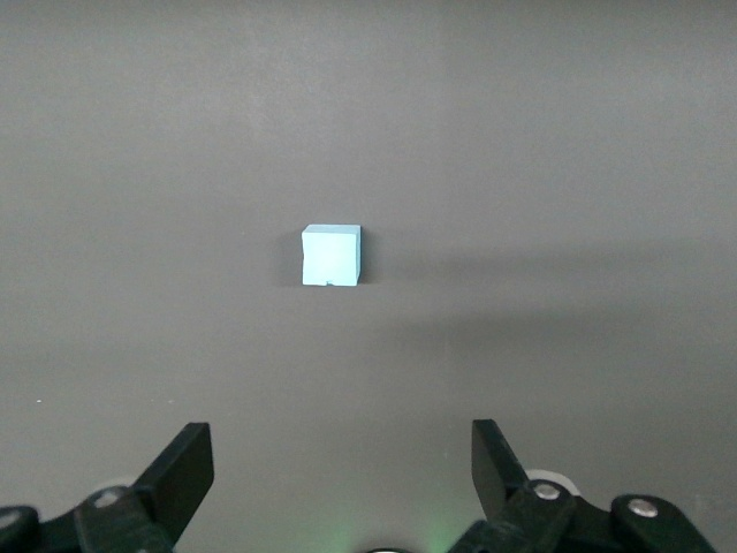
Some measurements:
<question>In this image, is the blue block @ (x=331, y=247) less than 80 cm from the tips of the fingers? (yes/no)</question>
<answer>yes</answer>
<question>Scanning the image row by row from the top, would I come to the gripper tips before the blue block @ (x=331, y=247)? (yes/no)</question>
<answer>no</answer>
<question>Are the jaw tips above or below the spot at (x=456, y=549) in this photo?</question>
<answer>above</answer>
